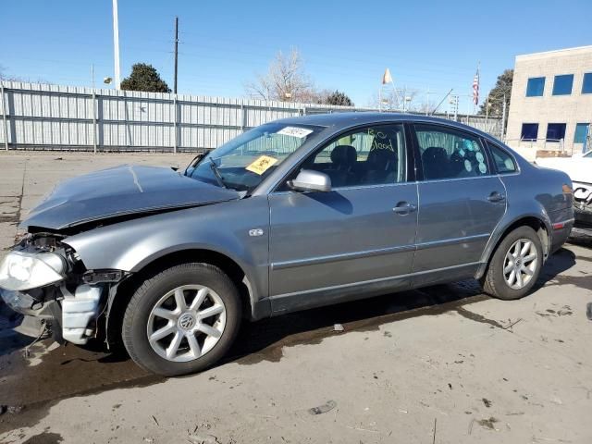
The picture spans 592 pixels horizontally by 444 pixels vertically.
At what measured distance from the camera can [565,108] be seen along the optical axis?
3641 cm

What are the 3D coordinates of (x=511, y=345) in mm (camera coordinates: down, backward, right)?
(965, -3809, 1688)

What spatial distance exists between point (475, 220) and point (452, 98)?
27456 millimetres

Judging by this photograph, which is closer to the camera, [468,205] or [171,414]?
[171,414]

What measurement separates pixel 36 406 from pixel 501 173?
4.11 meters

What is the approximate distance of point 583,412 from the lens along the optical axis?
294 centimetres

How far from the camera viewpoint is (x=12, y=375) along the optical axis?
3.17 m

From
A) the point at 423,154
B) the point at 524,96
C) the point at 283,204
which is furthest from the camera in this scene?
the point at 524,96

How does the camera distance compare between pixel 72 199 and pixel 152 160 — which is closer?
pixel 72 199

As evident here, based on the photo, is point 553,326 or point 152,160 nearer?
point 553,326

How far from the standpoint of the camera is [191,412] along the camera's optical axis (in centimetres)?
283

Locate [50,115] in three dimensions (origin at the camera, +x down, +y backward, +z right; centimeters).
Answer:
(-444, -2023, -1020)

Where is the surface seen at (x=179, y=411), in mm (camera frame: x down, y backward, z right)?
(1100, -2834, -675)

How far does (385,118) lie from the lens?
158 inches

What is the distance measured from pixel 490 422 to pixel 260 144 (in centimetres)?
259

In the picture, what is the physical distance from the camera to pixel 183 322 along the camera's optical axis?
3129 mm

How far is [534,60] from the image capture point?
38594 millimetres

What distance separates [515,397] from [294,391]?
1.40 m

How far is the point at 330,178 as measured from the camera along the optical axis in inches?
143

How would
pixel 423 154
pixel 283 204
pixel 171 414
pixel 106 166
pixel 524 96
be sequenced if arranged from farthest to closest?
pixel 524 96 > pixel 106 166 > pixel 423 154 > pixel 283 204 > pixel 171 414

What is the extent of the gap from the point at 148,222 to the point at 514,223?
11.0 feet

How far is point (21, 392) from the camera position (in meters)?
2.98

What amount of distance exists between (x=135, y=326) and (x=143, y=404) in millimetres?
463
